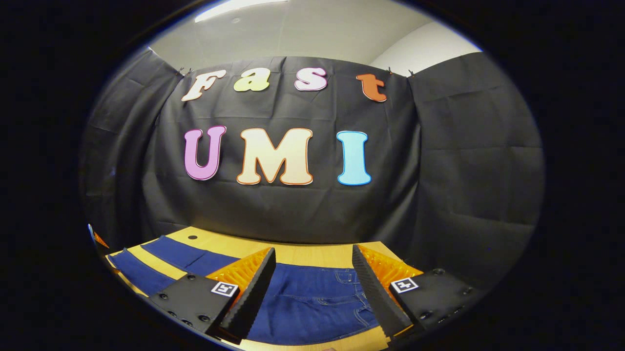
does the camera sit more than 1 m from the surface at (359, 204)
Nope.

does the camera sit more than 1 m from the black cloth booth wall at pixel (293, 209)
Nope.

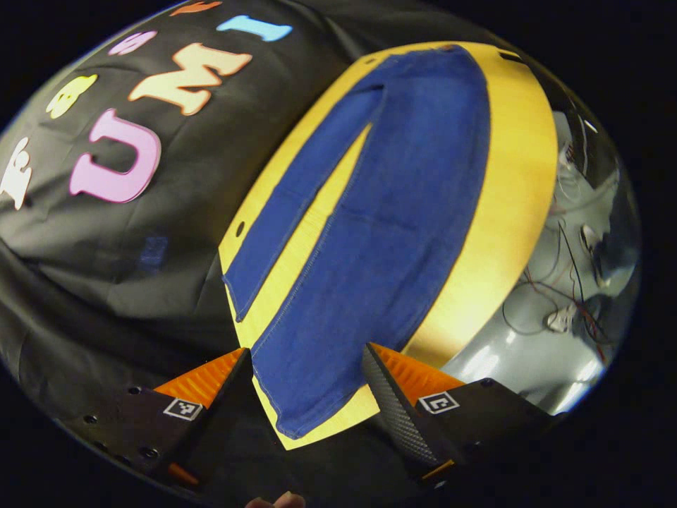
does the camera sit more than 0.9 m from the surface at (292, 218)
Nope.

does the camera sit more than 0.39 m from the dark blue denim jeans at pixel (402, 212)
Nope.

